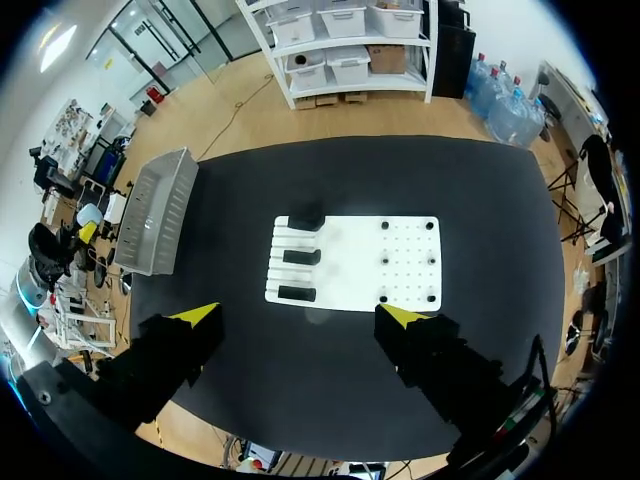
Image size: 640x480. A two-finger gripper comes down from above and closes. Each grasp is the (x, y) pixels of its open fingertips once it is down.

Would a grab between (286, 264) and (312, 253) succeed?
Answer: No

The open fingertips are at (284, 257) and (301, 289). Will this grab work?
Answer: No

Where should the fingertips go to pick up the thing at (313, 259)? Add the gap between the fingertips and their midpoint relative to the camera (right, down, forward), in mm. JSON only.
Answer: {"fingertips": [[304, 271], [306, 247]], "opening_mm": 40, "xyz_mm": [-3, 42, 349]}

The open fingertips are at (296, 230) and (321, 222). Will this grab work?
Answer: No

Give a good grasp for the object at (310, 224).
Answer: [[307, 238], [310, 214]]

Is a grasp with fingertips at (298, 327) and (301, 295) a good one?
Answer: No

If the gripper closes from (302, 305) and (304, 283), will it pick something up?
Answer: Yes

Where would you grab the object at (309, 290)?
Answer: [[300, 306], [302, 281]]

